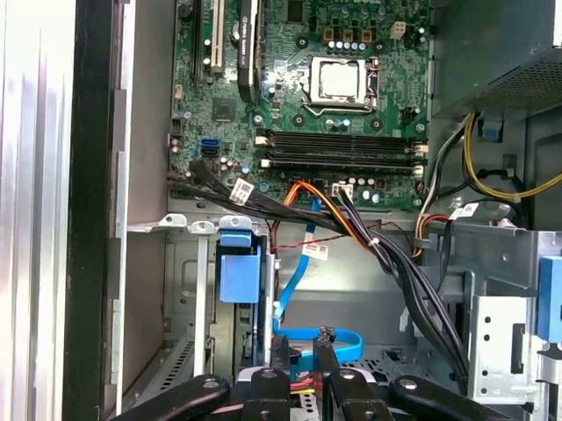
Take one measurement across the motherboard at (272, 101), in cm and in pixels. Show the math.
Physical span ≈ 24.2 cm
Opposite edges: (173, 99), (427, 105)
Span in the image = sqrt((427 - 173)^2 + (105 - 99)^2) = 254 px
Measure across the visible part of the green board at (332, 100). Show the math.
Physical span ≈ 23.9 cm
Opposite edges: (174, 94), (426, 105)
Span in the image = sqrt((426 - 174)^2 + (105 - 94)^2) = 252 px
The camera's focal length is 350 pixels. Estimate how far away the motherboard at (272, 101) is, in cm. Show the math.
Depth = focal length * physical span / span in the image = 350 * 24.2 / 254 = 33.3 cm
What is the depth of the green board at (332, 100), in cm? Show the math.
Depth = focal length * physical span / span in the image = 350 * 23.9 / 252 = 33.2 cm
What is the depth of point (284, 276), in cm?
34.0
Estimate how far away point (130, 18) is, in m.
0.18
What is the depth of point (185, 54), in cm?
32.5
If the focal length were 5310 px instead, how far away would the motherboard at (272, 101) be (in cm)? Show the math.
Depth = focal length * physical span / span in the image = 5310 * 24.2 / 254 = 505.9 cm
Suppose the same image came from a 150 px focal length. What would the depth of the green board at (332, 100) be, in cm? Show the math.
Depth = focal length * physical span / span in the image = 150 * 23.9 / 252 = 14.2 cm
